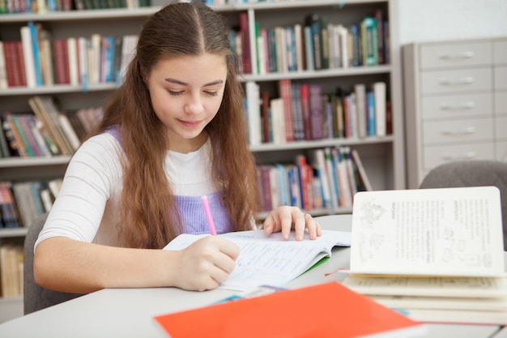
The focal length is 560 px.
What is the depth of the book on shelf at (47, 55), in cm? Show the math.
Endpoints: (42, 26), (47, 85)
Real size: about 30.0 cm
Size in the image = sqrt((47 - 42)^2 + (85 - 26)^2) = 59 px
Distance = focal length * real size / size in the image = 560 * 30.0 / 59 = 284.7 cm
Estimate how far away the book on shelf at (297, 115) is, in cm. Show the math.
Endpoints: (294, 84), (299, 140)
Real size: about 29.5 cm
Size in the image = sqrt((299 - 294)^2 + (140 - 84)^2) = 56 px
Distance = focal length * real size / size in the image = 560 * 29.5 / 56 = 295.0 cm
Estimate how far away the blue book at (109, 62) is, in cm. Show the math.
Endpoints: (109, 36), (106, 82)
Real size: about 23.5 cm
Size in the image = sqrt((109 - 106)^2 + (82 - 36)^2) = 46 px
Distance = focal length * real size / size in the image = 560 * 23.5 / 46 = 286.1 cm
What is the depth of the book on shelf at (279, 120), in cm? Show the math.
Endpoints: (276, 98), (280, 143)
Real size: about 23.6 cm
Size in the image = sqrt((280 - 276)^2 + (143 - 98)^2) = 45 px
Distance = focal length * real size / size in the image = 560 * 23.6 / 45 = 293.7 cm
